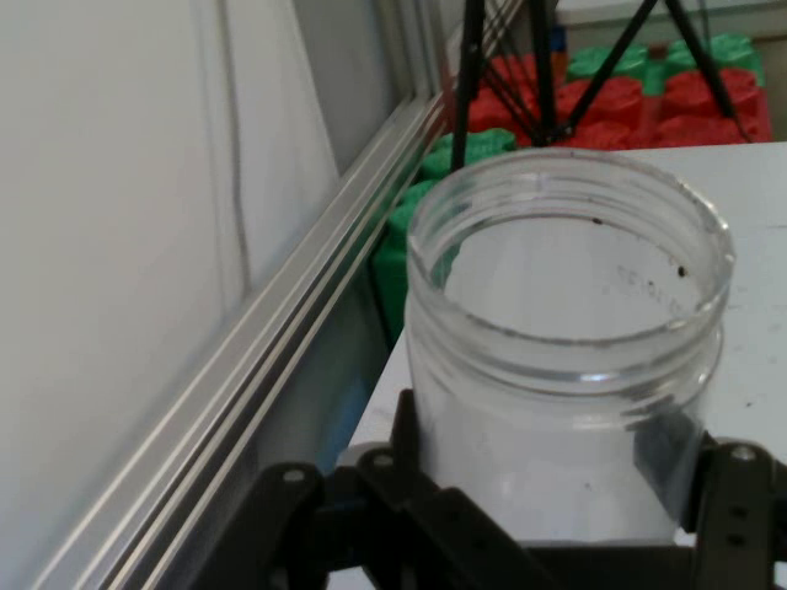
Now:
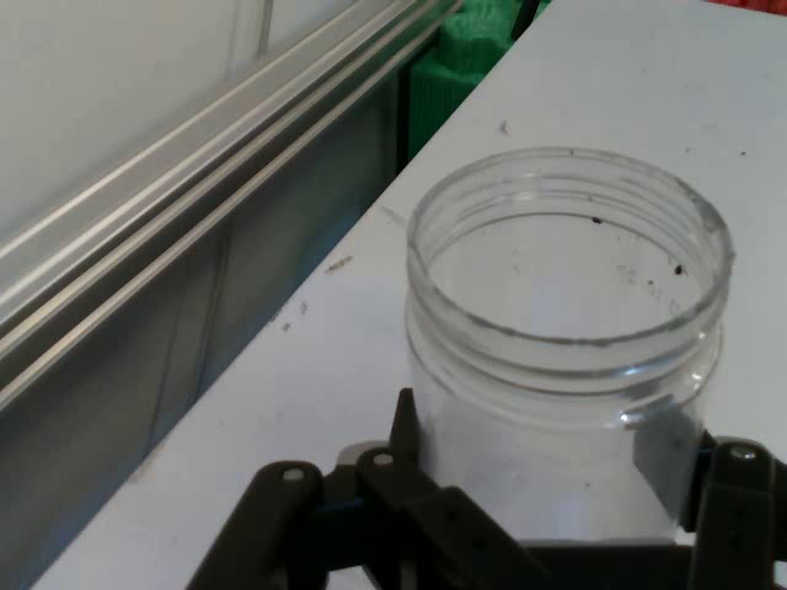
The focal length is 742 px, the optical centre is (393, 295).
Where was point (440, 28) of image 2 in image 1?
[387, 222]
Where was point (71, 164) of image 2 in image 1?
[117, 435]
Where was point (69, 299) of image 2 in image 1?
[142, 555]
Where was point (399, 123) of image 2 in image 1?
[375, 300]
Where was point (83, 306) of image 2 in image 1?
[153, 557]
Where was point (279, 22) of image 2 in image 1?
[256, 261]
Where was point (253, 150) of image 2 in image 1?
[260, 379]
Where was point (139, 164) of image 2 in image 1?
[172, 419]
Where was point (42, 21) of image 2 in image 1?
[76, 335]
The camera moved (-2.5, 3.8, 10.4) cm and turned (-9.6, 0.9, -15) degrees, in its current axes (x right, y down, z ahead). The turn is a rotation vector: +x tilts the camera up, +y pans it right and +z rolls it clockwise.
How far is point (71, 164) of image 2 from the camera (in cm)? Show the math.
In image 1: (117, 435)
Lens distortion: small
Corrected for the turn = (117, 435) rotated by (9.6, -0.9, 15) degrees = (96, 234)
Shift in y = 234 - 164 = 70 px
Pixels from centre = 234 - 295 = -61 px
Depth = (focal length · move down - pixels from centre · move ahead) / shift = (742 · 3.8 - (-61) · 10.4) / 70 = (2819.6 - (-634.4)) / 70 = 3454 / 70 = 49.3 cm
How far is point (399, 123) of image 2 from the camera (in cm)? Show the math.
In image 1: (375, 300)
Lens distortion: small
Corrected for the turn = (375, 300) rotated by (9.6, -0.9, 15) degrees = (379, 170)
Shift in y = 170 - 123 = 47 px
Pixels from centre = 170 - 295 = -125 px
Depth = (focal length · move down - pixels from centre · move ahead) / shift = (742 · 3.8 - (-125) · 10.4) / 47 = (2819.6 - (-1300)) / 47 = 4119.6 / 47 = 87.7 cm
